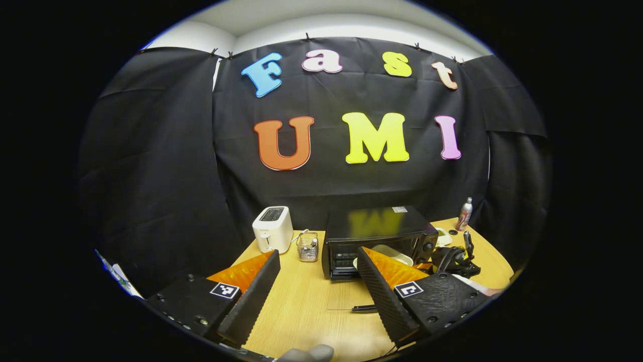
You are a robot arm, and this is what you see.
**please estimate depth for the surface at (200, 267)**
Roughly 53.7 cm.

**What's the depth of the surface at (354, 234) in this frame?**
Roughly 38.3 cm.

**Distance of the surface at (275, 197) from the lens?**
Roughly 76.7 cm.

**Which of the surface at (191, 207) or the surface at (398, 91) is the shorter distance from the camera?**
The surface at (191, 207).

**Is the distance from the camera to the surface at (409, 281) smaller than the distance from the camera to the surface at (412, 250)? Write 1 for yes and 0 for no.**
1

